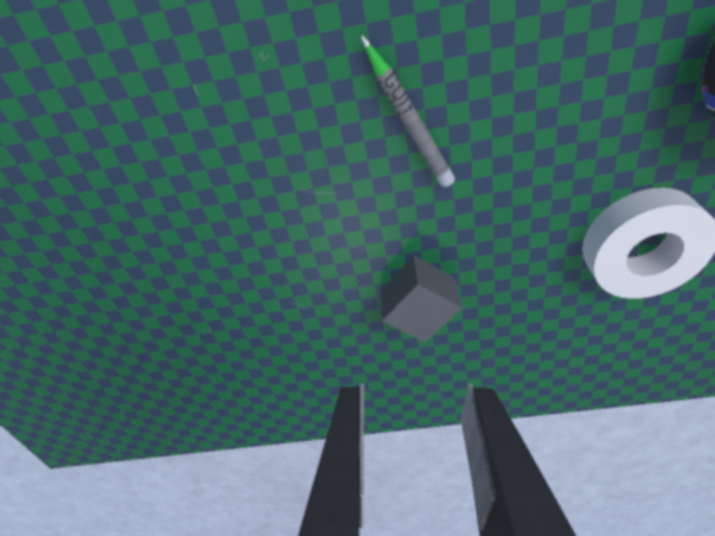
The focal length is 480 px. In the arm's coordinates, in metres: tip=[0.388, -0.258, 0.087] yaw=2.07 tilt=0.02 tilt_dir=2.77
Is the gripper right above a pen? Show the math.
Pen: at (409, 116)
Spot straight below the gripper: (382, 124)
Gap right in the picture ≈ 0.013 m
Gap up in the picture ≈ 0.007 m
Picture right, in the arm's axes = (cos(yaw), sin(yaw)) = (cos(2.07), sin(2.07)) = (-0.479, 0.878)
Picture up, in the arm's axes = (-sin(yaw), cos(yaw)) = (-0.878, -0.479)
Move = gap right · picture right + gap up · picture up = 0.013 · (-0.479, 0.878) + 0.007 · (-0.878, -0.479) = (-0.012, 0.008) m
Target = tip + move = (0.388, -0.258) + (-0.012, 0.008) = (0.376, -0.250) m
Length of the move = √((-0.012)² + 0.008²) = 0.014 m
Lined up (within 0.02 m)? 0.014 < 0.02, so yes
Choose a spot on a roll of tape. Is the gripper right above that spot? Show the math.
Roll of tape: at (659, 261)
Spot straight below the gripper: (382, 124)
Gap right in the picture ≈ 0.172 m
Gap up in the picture ≈ -0.084 m
Picture right, in the arm's axes = (cos(yaw), sin(yaw)) = (cos(2.07), sin(2.07)) = (-0.479, 0.878)
Picture up, in the arm's axes = (-sin(yaw), cos(yaw)) = (-0.878, -0.479)
Move = gap right · picture right + gap up · picture up = 0.172 · (-0.479, 0.878) + (-0.084) · (-0.878, -0.479) = (-0.009, 0.191) m
Target = tip + move = (0.388, -0.258) + (-0.009, 0.191) = (0.379, -0.067) m
Length of the move = √((-0.009)² + 0.191²) = 0.191 m
Lined up (within 0.02 m)? 0.191 ≥ 0.02, so no
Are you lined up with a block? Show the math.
Block: at (419, 299)
Spot straight below the gripper: (382, 124)
Gap right in the picture ≈ 0.024 m
Gap up in the picture ≈ -0.098 m
Picture right, in the arm's axes = (cos(yaw), sin(yaw)) = (cos(2.07), sin(2.07)) = (-0.479, 0.878)
Picture up, in the arm's axes = (-sin(yaw), cos(yaw)) = (-0.878, -0.479)
Move = gap right · picture right + gap up · picture up = 0.024 · (-0.479, 0.878) + (-0.098) · (-0.878, -0.479) = (0.075, 0.068) m
Target = tip + move = (0.388, -0.258) + (0.075, 0.068) = (0.463, -0.190) m
Length of the move = √(0.075² + 0.068²) = 0.101 m
Lined up (within 0.02 m)? 0.101 ≥ 0.02, so no
